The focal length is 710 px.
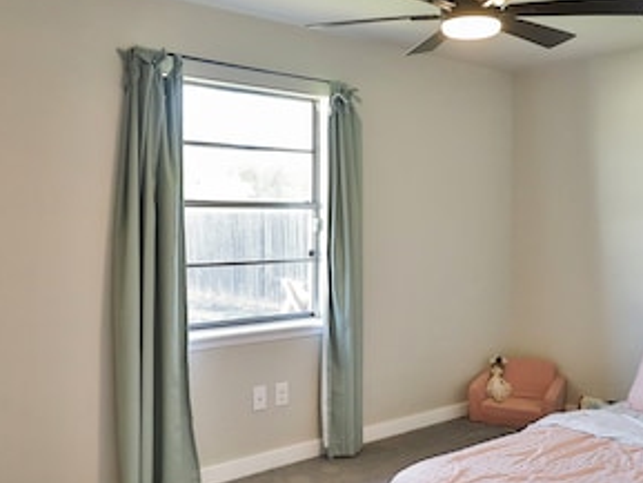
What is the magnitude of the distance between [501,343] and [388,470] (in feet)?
5.35

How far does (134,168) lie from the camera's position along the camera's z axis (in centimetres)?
351

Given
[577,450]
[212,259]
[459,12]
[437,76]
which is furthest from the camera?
[437,76]

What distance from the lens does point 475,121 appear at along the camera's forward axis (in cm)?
496

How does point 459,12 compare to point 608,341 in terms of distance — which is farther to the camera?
point 608,341

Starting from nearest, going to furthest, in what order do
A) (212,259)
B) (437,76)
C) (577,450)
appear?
(577,450), (212,259), (437,76)

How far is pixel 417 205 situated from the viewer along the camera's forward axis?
470cm

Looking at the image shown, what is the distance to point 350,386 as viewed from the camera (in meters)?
4.26

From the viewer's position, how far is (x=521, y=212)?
17.0 ft

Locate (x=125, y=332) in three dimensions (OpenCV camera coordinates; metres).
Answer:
(-0.89, 0.42, 3.51)

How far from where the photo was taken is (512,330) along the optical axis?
5249mm

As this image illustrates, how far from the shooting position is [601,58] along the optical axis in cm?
456

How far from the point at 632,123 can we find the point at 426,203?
147 centimetres

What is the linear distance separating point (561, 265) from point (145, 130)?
9.77ft

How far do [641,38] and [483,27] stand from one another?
2.16 meters

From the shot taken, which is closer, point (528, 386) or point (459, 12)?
point (459, 12)

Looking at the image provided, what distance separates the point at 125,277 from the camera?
3505 millimetres

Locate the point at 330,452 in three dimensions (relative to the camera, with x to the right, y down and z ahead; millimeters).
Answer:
(72, 1224, 4252)

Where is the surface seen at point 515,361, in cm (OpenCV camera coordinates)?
(139, 86, 499)

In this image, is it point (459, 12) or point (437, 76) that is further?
point (437, 76)

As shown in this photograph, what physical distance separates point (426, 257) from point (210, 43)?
198 centimetres

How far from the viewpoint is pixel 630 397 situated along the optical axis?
13.2ft

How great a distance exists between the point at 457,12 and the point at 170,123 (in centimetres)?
173
